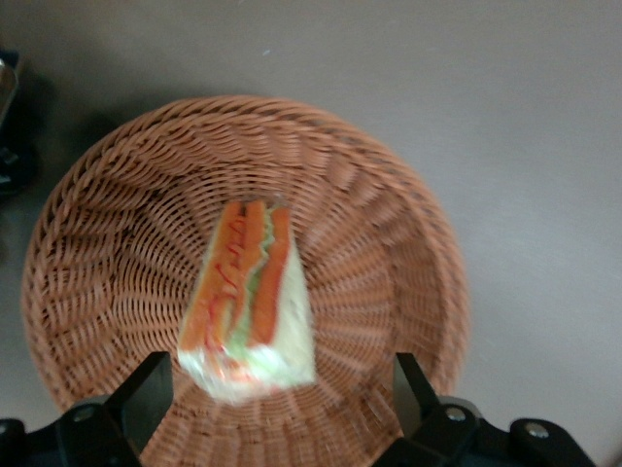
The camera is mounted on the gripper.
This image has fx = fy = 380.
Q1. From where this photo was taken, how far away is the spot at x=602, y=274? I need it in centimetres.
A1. 30.0 cm

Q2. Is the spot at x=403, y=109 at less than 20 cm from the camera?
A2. No

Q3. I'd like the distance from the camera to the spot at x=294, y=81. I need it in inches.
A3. 10.5 in

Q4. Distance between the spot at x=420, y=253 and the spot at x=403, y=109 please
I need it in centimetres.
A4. 10.5 cm

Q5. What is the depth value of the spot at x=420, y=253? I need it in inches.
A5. 9.9 in

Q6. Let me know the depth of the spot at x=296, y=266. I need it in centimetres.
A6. 21.6 cm

